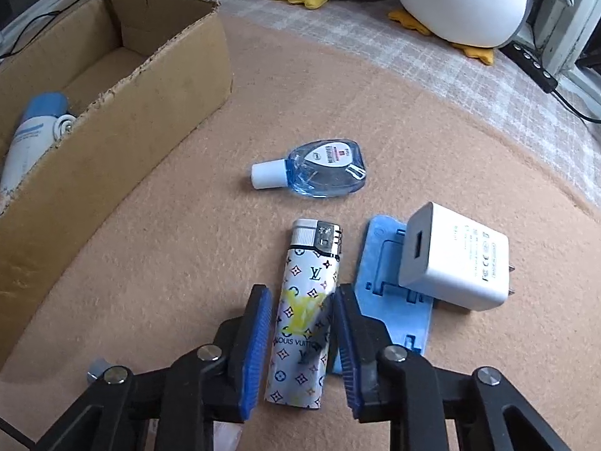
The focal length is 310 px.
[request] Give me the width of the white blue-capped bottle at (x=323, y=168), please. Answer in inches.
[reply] 1.0in.
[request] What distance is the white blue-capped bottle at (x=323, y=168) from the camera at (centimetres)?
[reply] 14.7cm.
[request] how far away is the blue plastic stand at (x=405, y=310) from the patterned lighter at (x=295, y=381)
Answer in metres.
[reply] 0.055m.
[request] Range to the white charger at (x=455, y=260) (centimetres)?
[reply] 11.2cm.
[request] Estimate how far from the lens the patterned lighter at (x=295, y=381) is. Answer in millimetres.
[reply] 107mm.
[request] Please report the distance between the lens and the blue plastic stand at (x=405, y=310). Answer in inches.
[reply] 4.9in.
